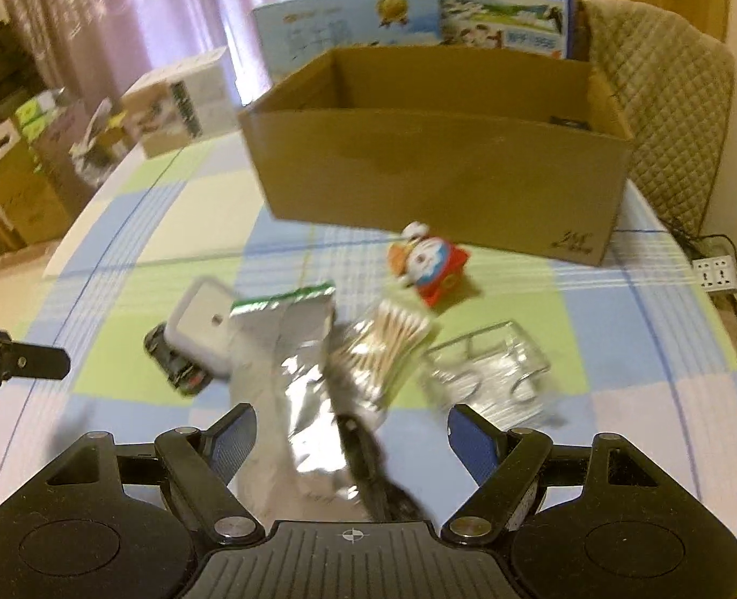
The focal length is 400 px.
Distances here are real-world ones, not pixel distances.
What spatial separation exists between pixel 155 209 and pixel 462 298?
420 millimetres

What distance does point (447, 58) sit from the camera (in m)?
0.412

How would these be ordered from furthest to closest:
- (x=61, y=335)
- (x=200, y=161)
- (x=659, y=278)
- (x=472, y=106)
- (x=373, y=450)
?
(x=200, y=161) > (x=472, y=106) > (x=61, y=335) > (x=659, y=278) > (x=373, y=450)

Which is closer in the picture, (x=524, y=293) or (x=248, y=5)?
(x=524, y=293)

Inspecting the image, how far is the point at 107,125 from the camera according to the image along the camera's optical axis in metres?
0.974

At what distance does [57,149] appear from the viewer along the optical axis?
0.907m

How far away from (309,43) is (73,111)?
1090mm

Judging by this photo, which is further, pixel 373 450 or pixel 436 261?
pixel 436 261

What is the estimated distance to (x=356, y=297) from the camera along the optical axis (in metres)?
0.336

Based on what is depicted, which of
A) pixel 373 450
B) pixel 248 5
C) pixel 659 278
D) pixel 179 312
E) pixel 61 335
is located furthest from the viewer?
pixel 248 5

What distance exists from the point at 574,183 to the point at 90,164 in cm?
127.0

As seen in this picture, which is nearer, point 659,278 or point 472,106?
point 659,278

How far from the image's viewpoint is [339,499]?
0.604 feet

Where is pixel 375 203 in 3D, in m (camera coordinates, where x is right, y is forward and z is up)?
(0.007, 0.359, 0.087)

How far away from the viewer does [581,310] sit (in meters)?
0.295

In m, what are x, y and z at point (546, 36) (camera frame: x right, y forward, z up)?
(0.269, 0.465, 0.396)

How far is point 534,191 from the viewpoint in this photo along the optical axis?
0.291m

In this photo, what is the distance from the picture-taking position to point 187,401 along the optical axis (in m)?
0.284

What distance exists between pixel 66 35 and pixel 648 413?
2.142 meters

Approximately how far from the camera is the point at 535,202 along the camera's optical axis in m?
0.298

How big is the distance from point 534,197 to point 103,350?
16.30 inches

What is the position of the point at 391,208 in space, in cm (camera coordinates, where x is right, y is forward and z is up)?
(2.1, 35.8, 8.2)

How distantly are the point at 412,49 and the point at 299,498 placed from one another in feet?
1.554
